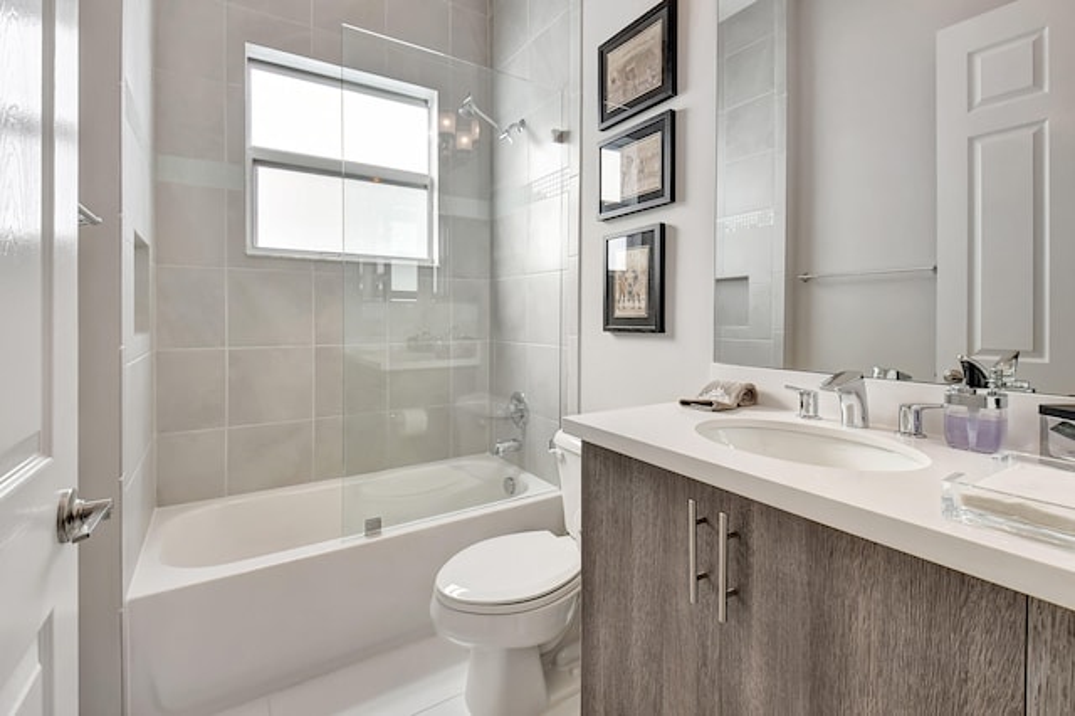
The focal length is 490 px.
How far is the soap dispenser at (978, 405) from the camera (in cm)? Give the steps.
Opposite edges: (971, 358), (971, 451)
Physical size ≈ 15.7 cm
Size in the image = 451 − 358 = 93 px
Depth = focal length × physical size / size in the image = 490 × 15.7 / 93 = 82.7 cm
